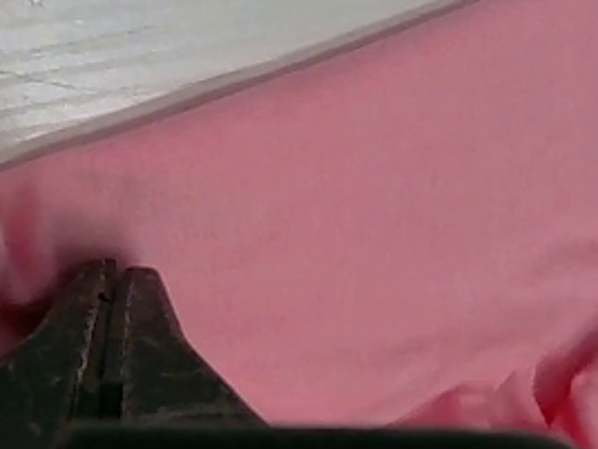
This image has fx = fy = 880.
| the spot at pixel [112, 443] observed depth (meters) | 0.035 |
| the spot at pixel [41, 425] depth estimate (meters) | 0.079 |
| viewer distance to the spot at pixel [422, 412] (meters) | 0.215 |
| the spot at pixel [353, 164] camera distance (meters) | 0.169 |
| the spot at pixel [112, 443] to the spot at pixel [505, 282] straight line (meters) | 0.183 |
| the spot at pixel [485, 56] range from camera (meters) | 0.178 |
